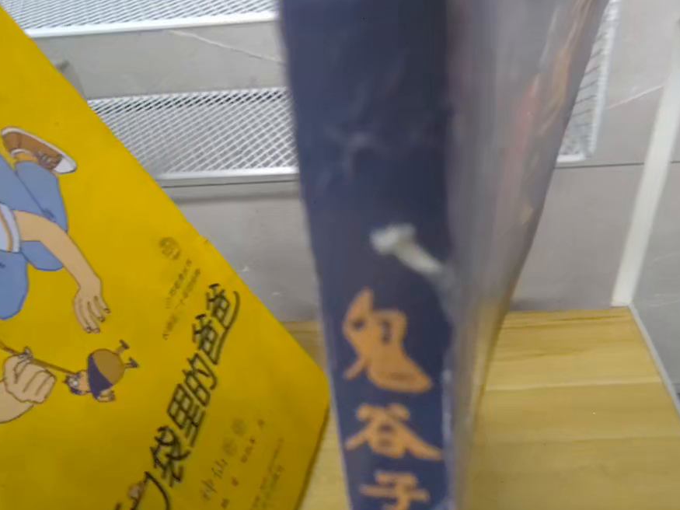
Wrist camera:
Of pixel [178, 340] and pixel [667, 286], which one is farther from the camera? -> pixel [667, 286]
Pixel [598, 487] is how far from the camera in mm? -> 211 mm
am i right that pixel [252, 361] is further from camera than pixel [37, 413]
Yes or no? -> yes
